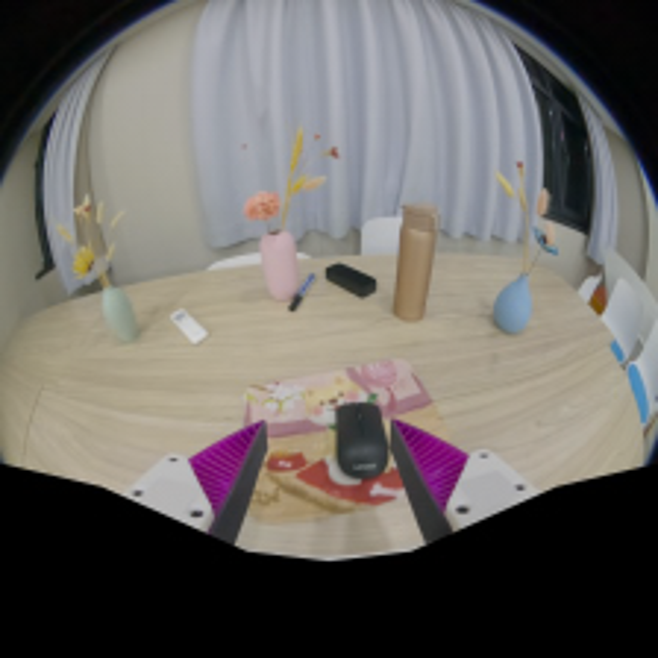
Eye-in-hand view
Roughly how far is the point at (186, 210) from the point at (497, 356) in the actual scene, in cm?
121.5 cm
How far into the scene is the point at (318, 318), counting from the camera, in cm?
49.1 cm
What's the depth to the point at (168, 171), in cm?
78.1 cm
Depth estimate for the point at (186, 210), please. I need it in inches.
36.1 in
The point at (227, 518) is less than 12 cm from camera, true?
Yes
